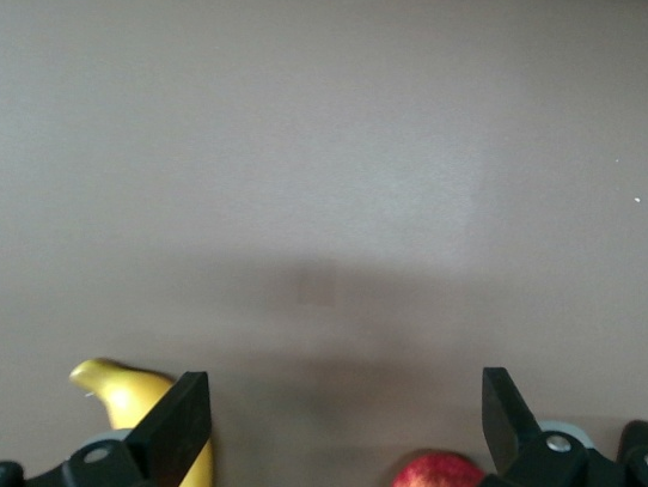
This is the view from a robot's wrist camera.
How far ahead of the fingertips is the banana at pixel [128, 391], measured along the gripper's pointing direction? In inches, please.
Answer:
Roughly 3.9 in
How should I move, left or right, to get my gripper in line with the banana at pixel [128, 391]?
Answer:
Left
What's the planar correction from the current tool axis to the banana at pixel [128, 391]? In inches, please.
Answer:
Left by 5.3 in and down by 2.2 in
